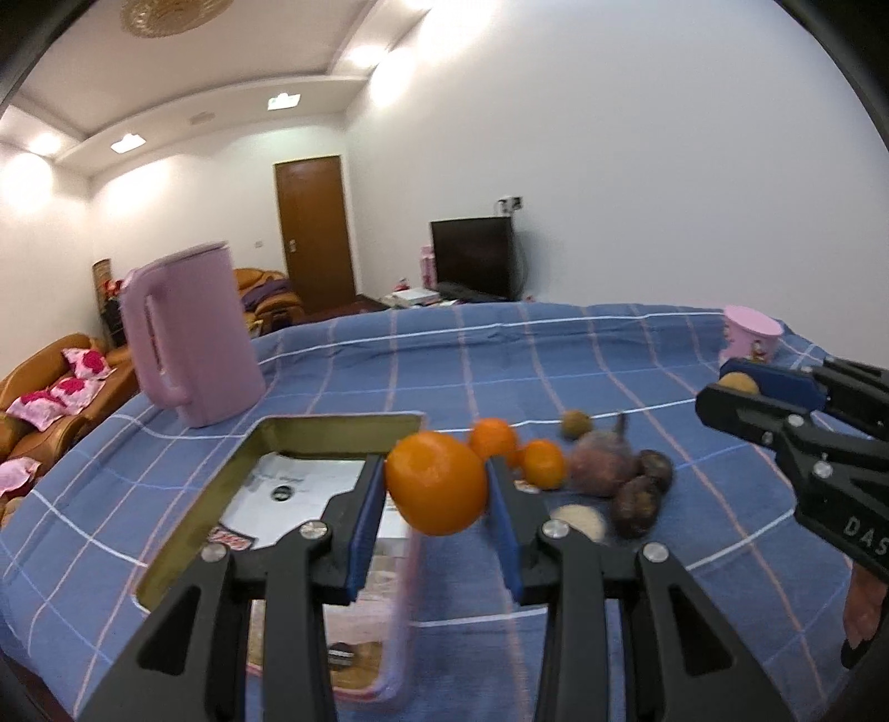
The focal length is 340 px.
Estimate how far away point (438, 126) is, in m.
1.90
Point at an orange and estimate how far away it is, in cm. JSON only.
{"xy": [436, 480], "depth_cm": 10.5}
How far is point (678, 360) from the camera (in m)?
0.39
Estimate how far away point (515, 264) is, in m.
1.71
